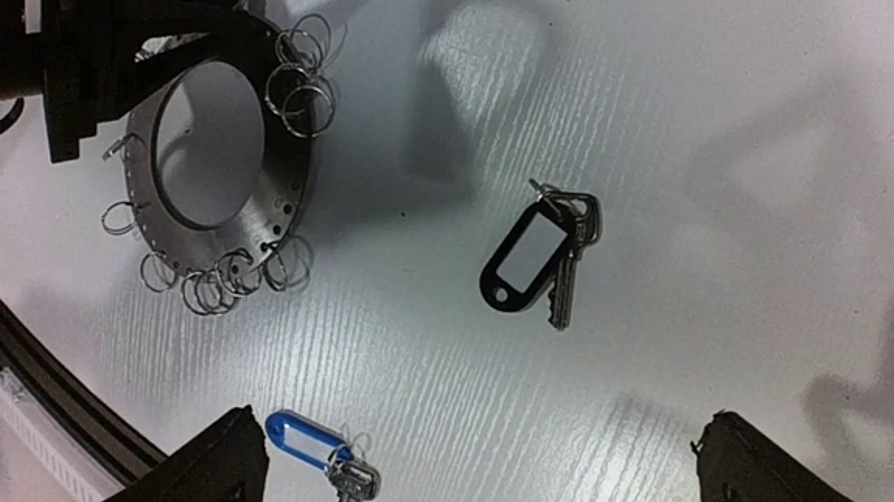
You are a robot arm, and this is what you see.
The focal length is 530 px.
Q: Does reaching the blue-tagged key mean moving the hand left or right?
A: left
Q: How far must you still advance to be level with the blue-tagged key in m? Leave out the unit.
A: 0.089
